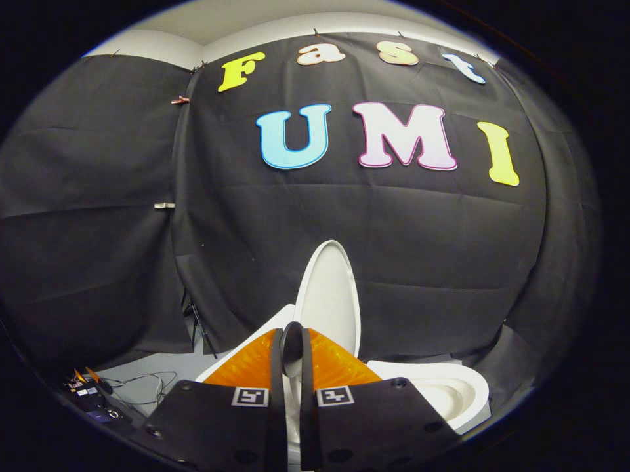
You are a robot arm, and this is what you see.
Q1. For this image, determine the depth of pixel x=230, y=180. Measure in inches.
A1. 34

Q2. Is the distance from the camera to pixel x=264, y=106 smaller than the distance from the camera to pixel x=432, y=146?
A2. Nope

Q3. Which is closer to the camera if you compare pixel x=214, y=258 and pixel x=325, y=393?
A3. pixel x=325, y=393

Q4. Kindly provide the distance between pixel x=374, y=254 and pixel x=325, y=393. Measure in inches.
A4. 29

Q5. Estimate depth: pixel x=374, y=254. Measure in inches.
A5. 30

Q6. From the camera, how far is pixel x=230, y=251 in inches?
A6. 36

